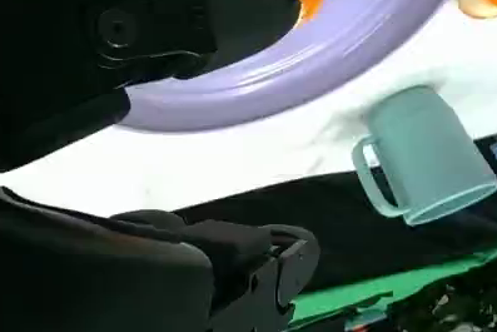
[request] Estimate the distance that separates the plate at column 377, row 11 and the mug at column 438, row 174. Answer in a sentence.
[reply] Measured in 3D, the distance from the plate at column 377, row 11 to the mug at column 438, row 174 is 173 mm.
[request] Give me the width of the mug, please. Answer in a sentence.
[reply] The mug is approximately 95 mm in width.
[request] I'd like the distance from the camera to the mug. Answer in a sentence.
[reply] The mug lies at roughly 378 mm from the camera.
